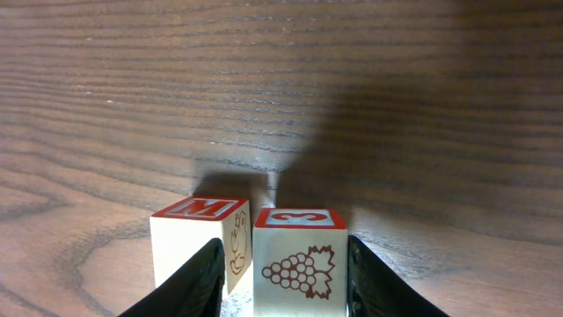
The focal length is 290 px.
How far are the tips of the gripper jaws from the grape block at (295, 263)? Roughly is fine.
approximately 1 cm
